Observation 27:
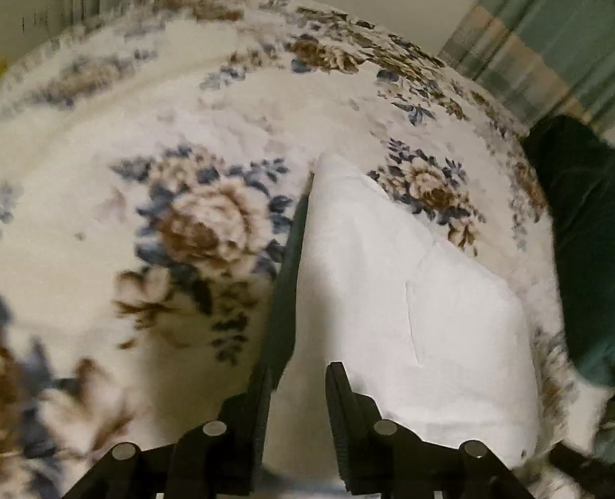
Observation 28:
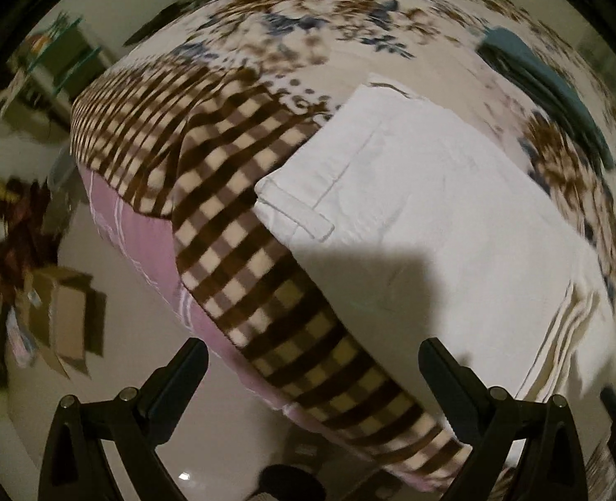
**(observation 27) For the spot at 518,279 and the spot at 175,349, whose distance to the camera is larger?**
The spot at 518,279.

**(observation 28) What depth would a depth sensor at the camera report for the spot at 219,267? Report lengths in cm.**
~18.6 cm.

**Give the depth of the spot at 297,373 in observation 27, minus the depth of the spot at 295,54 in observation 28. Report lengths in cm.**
-5.5 cm.

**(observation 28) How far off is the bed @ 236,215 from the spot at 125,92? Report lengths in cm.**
~36.1 cm.

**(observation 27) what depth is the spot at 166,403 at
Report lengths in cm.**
~19.1 cm.

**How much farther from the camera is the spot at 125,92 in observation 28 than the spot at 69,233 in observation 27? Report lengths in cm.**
9.0 cm.

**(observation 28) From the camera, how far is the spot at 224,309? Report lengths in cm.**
~18.0 cm.

